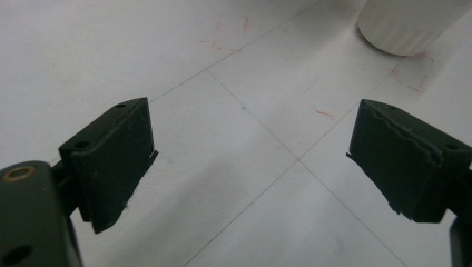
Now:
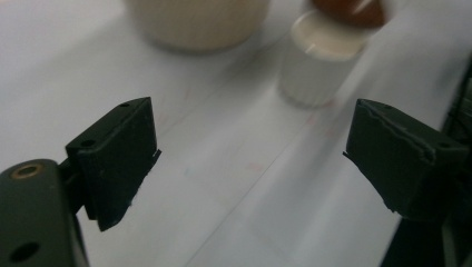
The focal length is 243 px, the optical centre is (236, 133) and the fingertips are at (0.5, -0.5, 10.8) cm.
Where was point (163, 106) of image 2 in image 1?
[216, 34]
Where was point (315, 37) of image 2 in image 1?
out of view
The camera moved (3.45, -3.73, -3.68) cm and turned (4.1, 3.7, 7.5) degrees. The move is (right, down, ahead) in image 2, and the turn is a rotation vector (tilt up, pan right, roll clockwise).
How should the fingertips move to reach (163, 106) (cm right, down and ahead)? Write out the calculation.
Same point in image 1: (216, 34)
Lens distortion: small
With the camera's turn undone = (216, 34) rotated by (-4.1, -3.7, -7.5) degrees = (189, 57)
Disparity in y = 57 - 106 = -49 px
Pixels from centre = 57 - 133 = -76 px
Depth = (focal length · move down - pixels from centre · move ahead) / disparity = (243 · (-3.73) - (-76) · (-3.68)) / (-49) = (-906.39 - 279.68) / (-49) = -1186.07 / (-49) = 24.2 cm
Right of the camera = (x - centre x) · depth / focal length = (163 - 236) · 24.2 / 243 = -7.3 cm
Down from the camera = (y - centre y) · depth / focal length = (106 - 133) · 24.2 / 243 = -2.7 cm
From the fingertips = (right, down, depth) - fingertips = (-7.3, -2.7, 24.2) - (0.5, -0.5, 10.8) = (-7.8, -2.2, 13.4) cm
Between the fingers? no
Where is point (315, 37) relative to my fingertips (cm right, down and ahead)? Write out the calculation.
Same point in image 1: out of view, so can't triangulate
Estimated depth ≈ 21.2 cm
Right of the camera ≈ 7.0 cm
Down from the camera ≈ -8.5 cm
From the fingertips = (right, down, depth) - fingertips = (7.0, -8.5, 21.2) - (0.5, -0.5, 10.8) = (6.5, -8.0, 10.4) cm
Between the fingers? no
